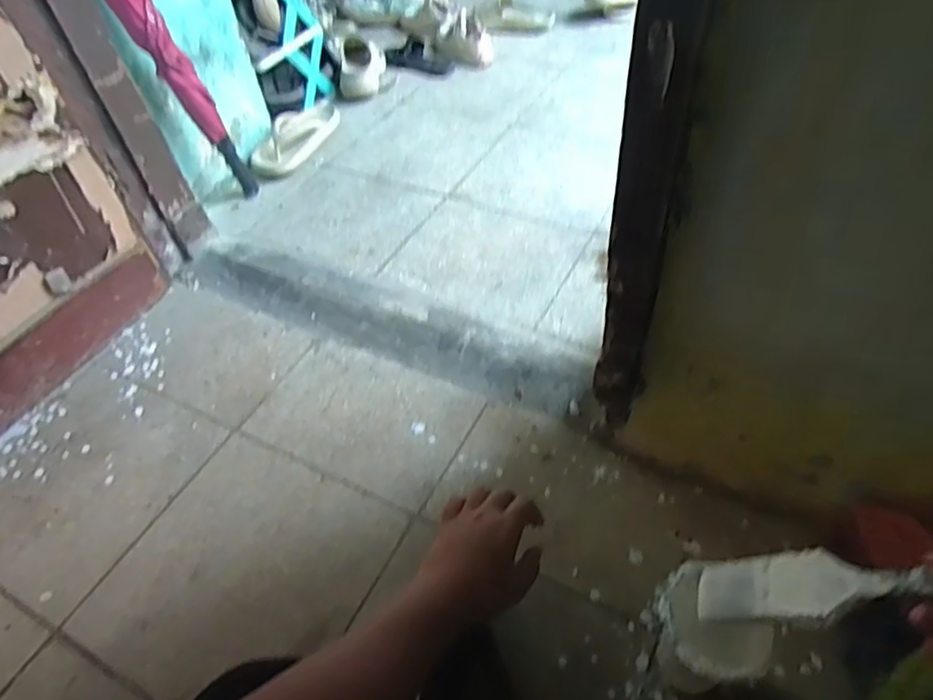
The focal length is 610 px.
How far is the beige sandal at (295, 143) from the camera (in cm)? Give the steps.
Edges: (256, 172), (329, 100)
Real span: about 22.9 cm
Apparent span = sqrt((329 - 256)^2 + (172 - 100)^2) = 103 px
Distance from the camera = focal length * real span / apparent span = 610 * 22.9 / 103 = 135.6 cm
